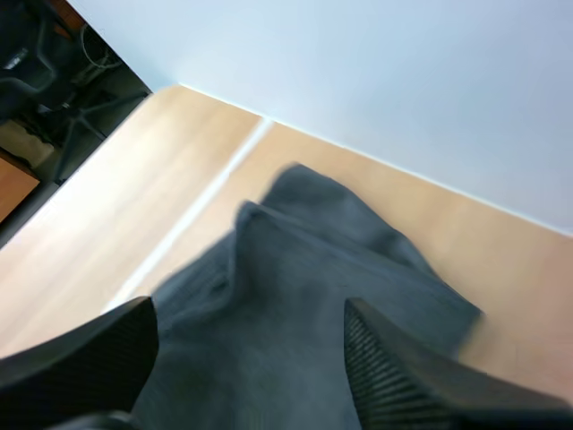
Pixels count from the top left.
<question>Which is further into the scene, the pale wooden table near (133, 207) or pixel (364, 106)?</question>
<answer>The pale wooden table near (133, 207).</answer>
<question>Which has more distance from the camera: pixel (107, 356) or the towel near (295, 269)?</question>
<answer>The towel near (295, 269).</answer>
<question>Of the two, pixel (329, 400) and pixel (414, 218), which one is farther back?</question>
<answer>Pixel (414, 218).</answer>
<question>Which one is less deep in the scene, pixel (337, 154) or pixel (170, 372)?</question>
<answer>Pixel (170, 372).</answer>
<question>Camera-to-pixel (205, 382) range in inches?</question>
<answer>9.7 in.</answer>
